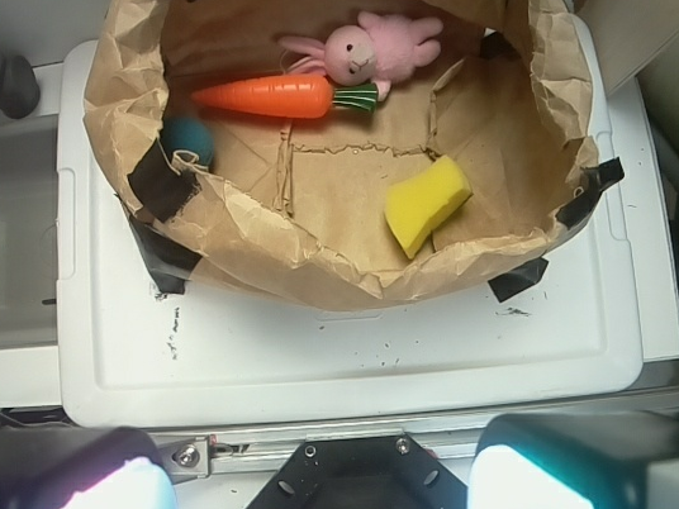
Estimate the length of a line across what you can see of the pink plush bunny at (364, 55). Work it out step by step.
Real size ≈ 10.3 cm
Edges: (285, 48), (432, 61)
Size in pixels = sqrt((432 - 285)^2 + (61 - 48)^2) = 148 px
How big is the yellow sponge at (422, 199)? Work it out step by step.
Real size ≈ 5.6 cm
Edges: (393, 232), (455, 163)
Size in pixels = sqrt((455 - 393)^2 + (232 - 163)^2) = 93 px
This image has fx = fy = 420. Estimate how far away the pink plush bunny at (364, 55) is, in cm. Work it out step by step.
Distance = focal length * real size / size in pixels = 420 * 10.3 / 148 = 29.2 cm
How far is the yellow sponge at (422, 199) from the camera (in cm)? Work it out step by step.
Distance = focal length * real size / size in pixels = 420 * 5.6 / 93 = 25.3 cm
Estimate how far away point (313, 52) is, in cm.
28.4
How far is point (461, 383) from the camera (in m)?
0.279
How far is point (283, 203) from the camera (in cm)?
29.3
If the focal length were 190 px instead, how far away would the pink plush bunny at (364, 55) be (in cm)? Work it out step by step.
Distance = focal length * real size / size in pixels = 190 * 10.3 / 148 = 13.2 cm
